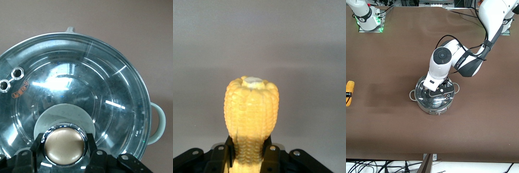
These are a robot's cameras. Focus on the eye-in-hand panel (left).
[INFO] width (the tan knob at (64, 144)): 3.9cm
[INFO] viewer distance to the lid at (66, 83): 21.5cm
